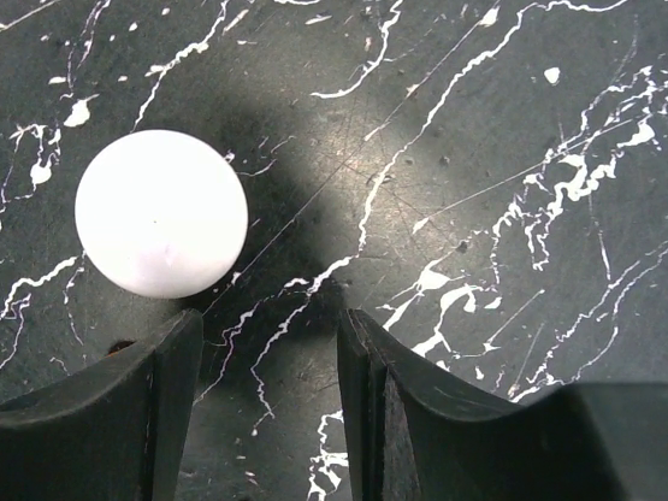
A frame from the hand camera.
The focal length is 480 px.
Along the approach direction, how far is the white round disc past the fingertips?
Roughly 16 mm
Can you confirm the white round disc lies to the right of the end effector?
No
